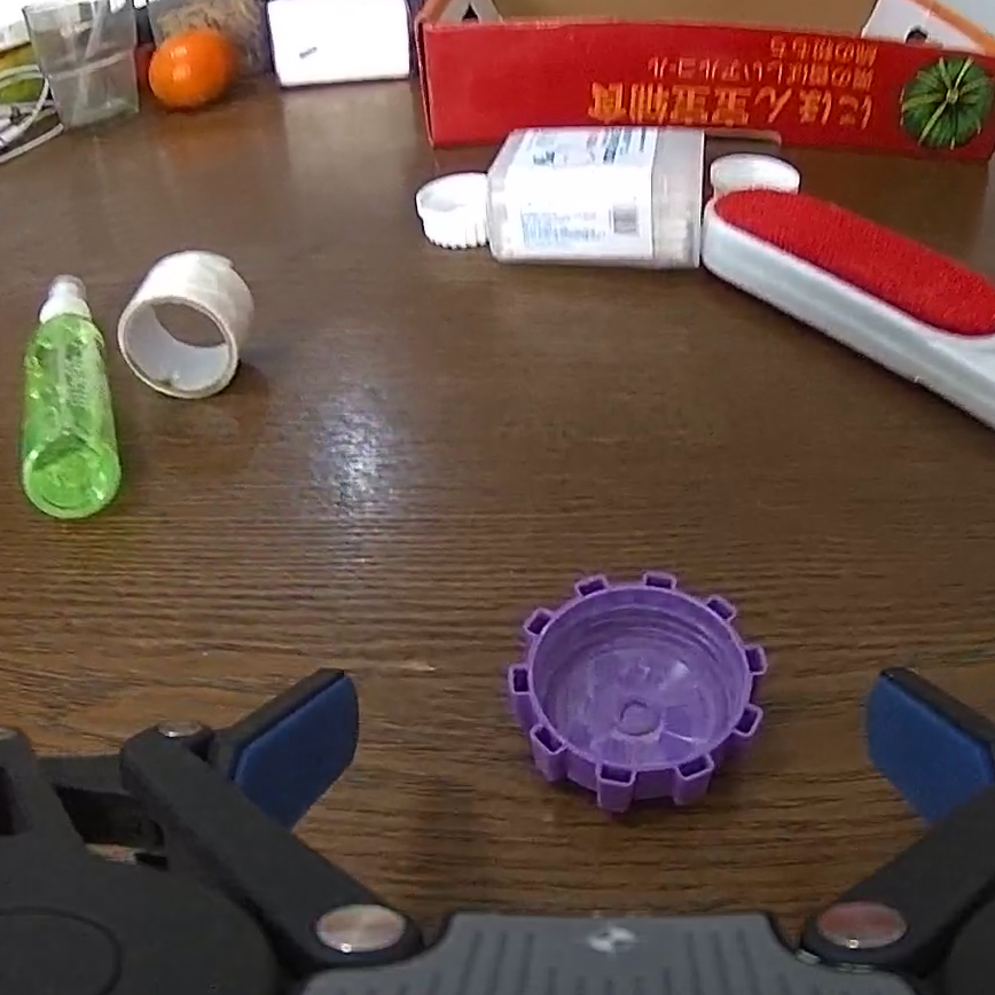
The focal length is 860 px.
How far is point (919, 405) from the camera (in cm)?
28.1
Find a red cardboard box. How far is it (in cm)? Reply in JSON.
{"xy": [712, 94], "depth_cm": 42.1}
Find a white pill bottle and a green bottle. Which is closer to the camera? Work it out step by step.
White pill bottle: at (597, 197), depth ~ 30.9 cm
Green bottle: at (70, 404), depth ~ 23.2 cm
Depths: 23.2 < 30.9
Closer to the camera: green bottle
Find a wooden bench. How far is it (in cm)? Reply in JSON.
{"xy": [414, 438], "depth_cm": 26.2}
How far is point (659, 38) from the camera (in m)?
0.396
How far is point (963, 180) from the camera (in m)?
0.431
